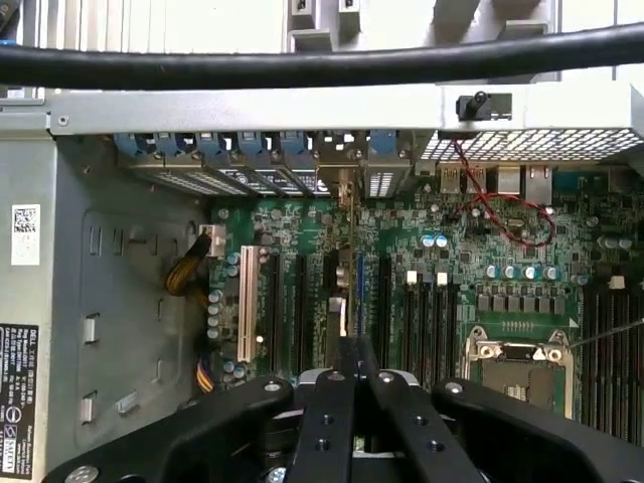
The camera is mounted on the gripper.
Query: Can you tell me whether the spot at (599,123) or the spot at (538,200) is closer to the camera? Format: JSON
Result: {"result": "spot at (599,123)"}
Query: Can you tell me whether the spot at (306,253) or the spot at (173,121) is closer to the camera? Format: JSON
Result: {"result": "spot at (173,121)"}
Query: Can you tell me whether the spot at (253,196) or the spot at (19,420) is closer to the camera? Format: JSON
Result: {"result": "spot at (19,420)"}
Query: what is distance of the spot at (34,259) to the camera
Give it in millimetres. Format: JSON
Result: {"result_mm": 167}
